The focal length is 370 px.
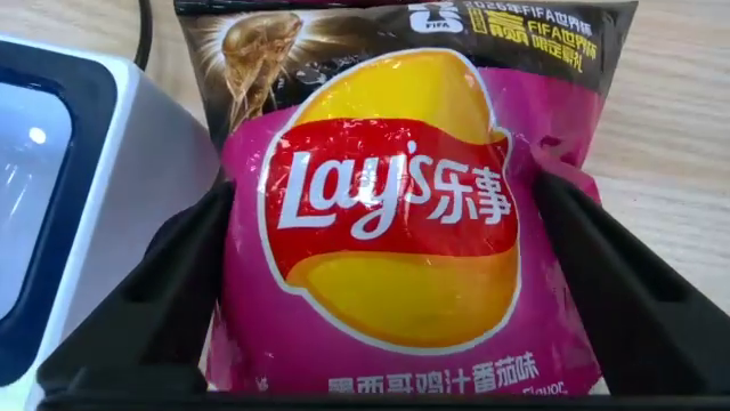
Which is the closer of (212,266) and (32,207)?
(212,266)

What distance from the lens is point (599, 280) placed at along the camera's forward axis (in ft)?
0.282

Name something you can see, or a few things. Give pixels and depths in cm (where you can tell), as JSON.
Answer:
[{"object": "chips", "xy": [388, 206]}, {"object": "scanner", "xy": [69, 206], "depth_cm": 11.3}]

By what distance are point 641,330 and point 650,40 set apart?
20.2 centimetres

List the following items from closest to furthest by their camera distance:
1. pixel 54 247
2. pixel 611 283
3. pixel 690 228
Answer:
pixel 611 283 → pixel 54 247 → pixel 690 228

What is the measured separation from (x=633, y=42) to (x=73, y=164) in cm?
26.5

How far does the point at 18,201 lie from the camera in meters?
0.119

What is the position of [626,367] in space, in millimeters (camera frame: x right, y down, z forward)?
(54, 33, 77)

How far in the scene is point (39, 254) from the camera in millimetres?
111

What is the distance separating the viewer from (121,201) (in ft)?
0.396

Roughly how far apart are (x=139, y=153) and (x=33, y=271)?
46 millimetres

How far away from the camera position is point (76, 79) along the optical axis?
0.118 metres

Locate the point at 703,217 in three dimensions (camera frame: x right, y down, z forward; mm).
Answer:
(163, 5, 180)

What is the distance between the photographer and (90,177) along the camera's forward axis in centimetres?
11.5

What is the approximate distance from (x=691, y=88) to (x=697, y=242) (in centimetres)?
8.3

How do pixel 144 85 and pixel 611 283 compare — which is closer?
pixel 611 283

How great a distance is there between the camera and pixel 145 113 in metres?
0.123

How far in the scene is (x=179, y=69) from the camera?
202 millimetres
